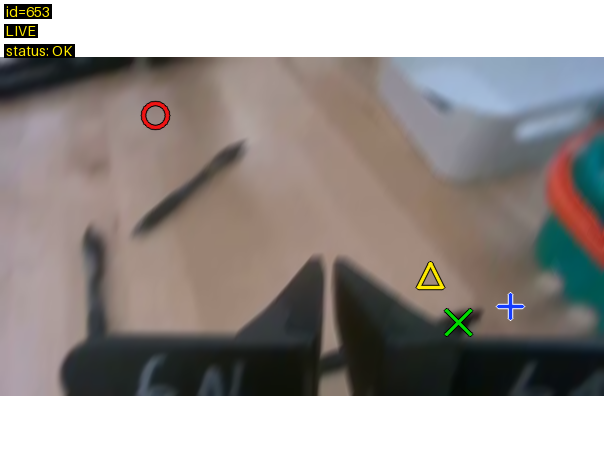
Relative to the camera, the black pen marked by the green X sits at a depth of two hundred eight millimetres.
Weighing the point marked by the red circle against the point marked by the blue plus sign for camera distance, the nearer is the point marked by the blue plus sign.
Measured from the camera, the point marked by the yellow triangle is two hundred twenty-eight millimetres away.
